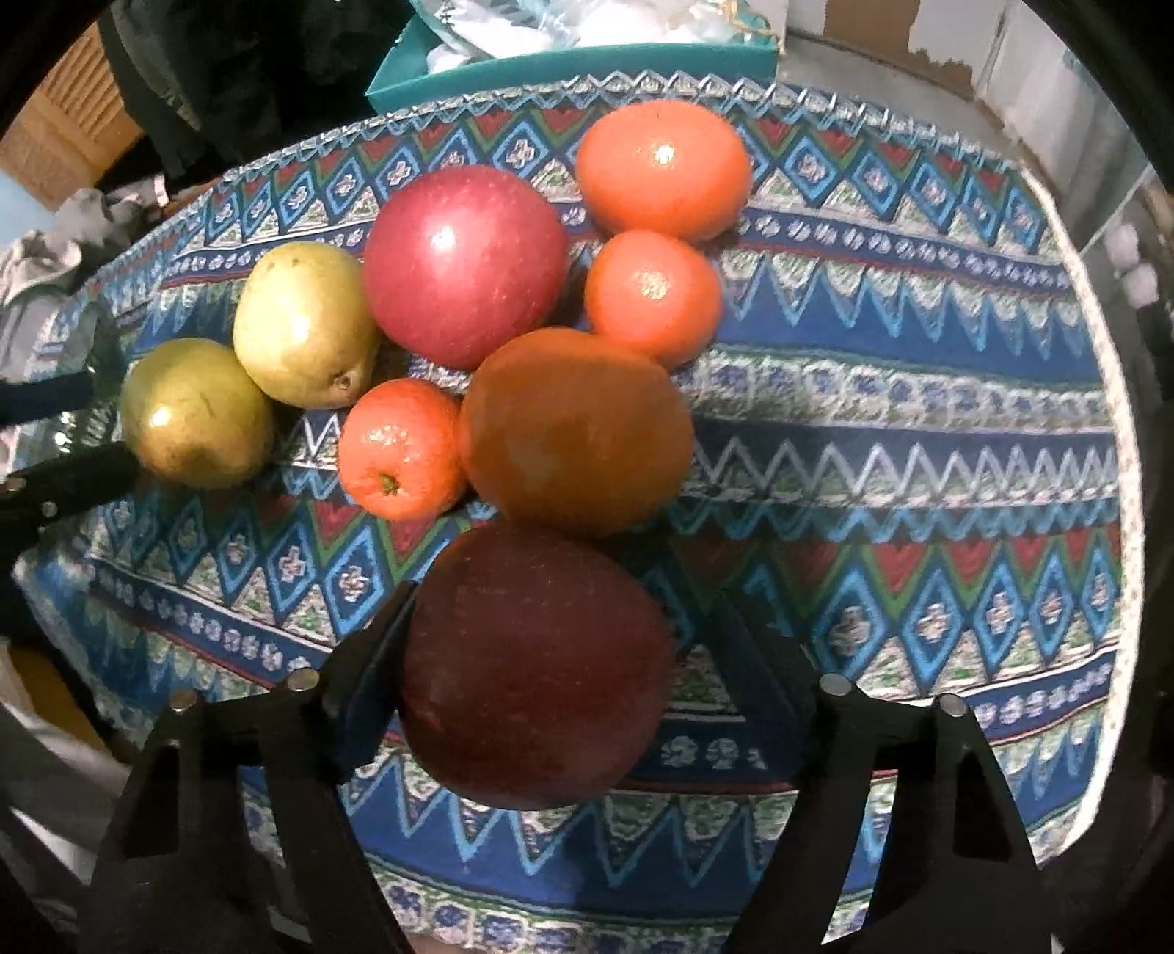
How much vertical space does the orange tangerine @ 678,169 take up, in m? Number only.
0.060
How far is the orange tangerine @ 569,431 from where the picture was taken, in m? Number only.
0.103
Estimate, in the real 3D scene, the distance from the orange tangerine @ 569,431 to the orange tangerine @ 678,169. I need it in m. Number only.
0.099
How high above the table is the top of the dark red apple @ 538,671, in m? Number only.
0.071
